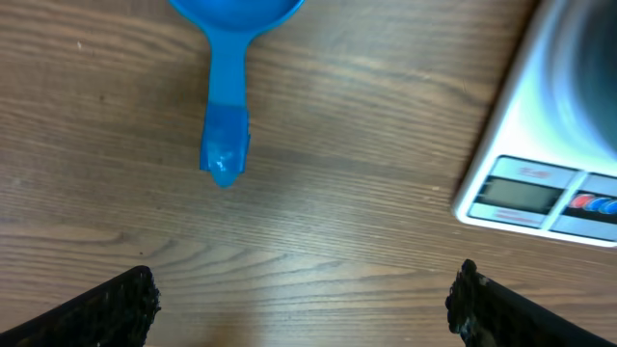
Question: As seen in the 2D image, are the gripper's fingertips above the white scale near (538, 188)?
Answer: No

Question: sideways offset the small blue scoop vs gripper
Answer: 1.6 inches to the left

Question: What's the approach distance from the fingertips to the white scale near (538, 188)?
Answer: ~5.3 inches

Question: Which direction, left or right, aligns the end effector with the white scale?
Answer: Right

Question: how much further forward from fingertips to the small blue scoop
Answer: ~4.7 inches

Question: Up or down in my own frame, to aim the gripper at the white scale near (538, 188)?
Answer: Down

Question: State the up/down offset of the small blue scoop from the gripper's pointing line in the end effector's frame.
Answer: 2.9 inches up

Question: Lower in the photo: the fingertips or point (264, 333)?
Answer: Point (264, 333)

